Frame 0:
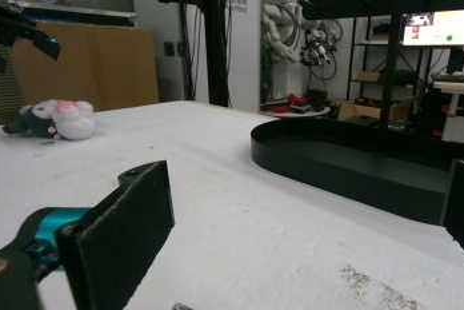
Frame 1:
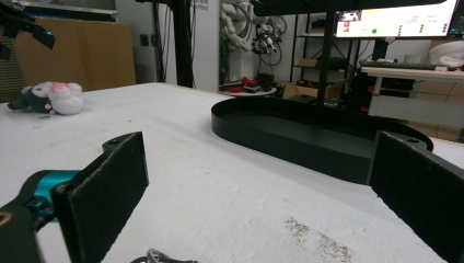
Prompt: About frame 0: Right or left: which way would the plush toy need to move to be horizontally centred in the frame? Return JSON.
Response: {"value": "right"}

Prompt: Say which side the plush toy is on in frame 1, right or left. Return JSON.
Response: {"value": "left"}

